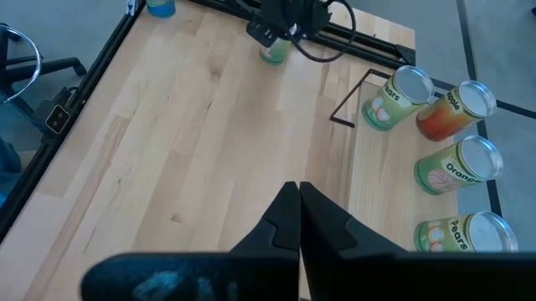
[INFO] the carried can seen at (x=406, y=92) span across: 6.0 centimeters
